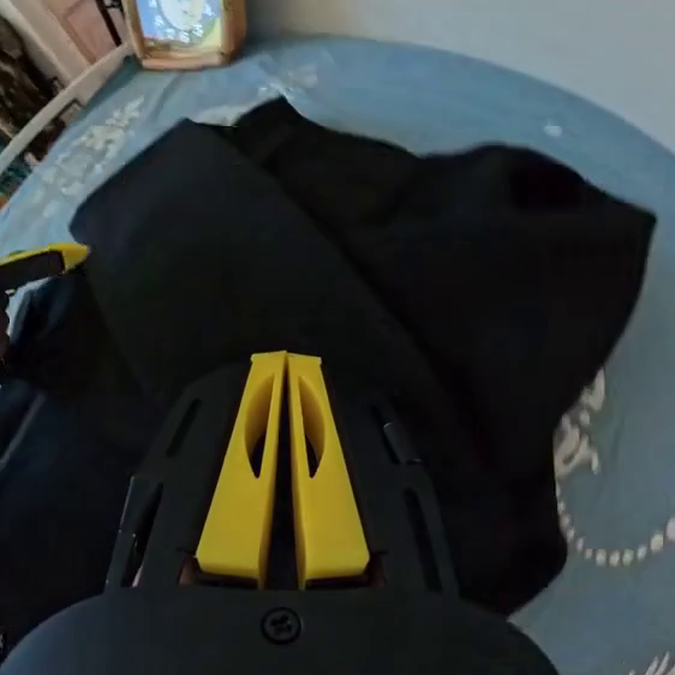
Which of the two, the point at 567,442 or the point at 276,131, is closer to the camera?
the point at 567,442

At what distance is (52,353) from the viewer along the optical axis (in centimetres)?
24.5

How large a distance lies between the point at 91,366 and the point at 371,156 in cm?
29.0

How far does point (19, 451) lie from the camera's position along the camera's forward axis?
0.234 metres

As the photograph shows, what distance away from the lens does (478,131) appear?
0.303 meters

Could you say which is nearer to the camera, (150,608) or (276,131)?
(150,608)

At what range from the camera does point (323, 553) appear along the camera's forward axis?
5.8 cm

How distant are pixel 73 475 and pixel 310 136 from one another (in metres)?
0.364

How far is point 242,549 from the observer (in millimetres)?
56

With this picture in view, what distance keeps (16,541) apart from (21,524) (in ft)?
0.062

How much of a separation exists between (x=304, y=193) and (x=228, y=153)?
0.277 feet

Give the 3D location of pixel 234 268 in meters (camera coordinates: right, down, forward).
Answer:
(-0.065, -0.045, 0.206)

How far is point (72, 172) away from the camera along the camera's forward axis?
1.415 ft

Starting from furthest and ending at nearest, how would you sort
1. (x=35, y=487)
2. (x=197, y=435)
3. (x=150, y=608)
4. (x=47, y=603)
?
(x=35, y=487) > (x=47, y=603) > (x=197, y=435) > (x=150, y=608)

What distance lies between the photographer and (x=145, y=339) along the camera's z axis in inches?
7.94

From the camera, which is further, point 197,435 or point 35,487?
point 35,487

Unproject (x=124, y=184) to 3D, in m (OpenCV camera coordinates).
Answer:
(-0.210, -0.162, 0.279)

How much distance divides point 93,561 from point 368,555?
0.853 ft

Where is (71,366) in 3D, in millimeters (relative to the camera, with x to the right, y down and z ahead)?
(-237, 23, 239)

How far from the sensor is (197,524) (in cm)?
5.8

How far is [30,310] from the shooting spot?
258 mm

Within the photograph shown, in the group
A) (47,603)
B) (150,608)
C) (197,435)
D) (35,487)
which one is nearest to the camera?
(150,608)

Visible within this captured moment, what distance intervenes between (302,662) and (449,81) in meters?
0.500
